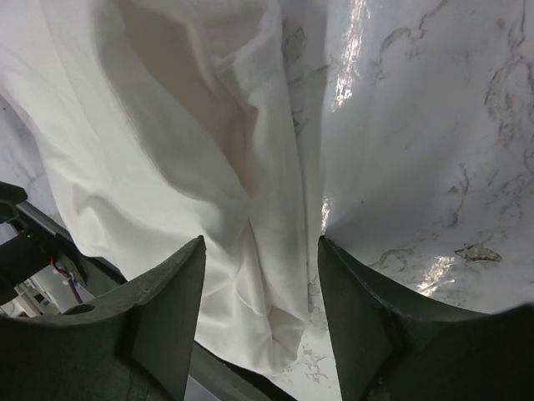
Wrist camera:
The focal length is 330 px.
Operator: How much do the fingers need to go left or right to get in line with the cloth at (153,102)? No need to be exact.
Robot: Left by 3cm.
